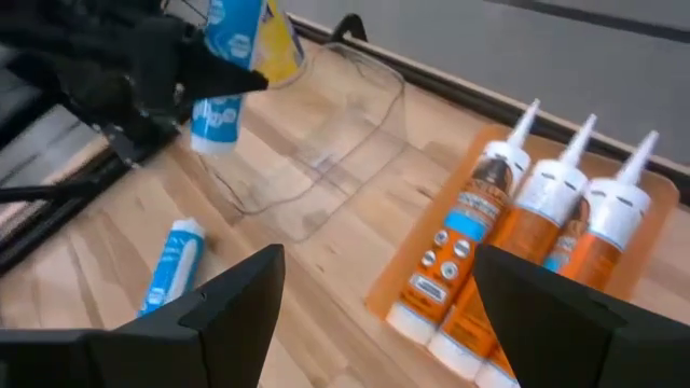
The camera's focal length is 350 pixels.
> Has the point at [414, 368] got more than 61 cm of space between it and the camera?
no
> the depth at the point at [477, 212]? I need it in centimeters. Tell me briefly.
I'd estimate 34.3 cm.
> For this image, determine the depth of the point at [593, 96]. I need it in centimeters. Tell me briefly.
The point at [593, 96] sits about 152.3 cm away.
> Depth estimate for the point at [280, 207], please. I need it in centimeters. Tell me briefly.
Looks like 51.0 cm.
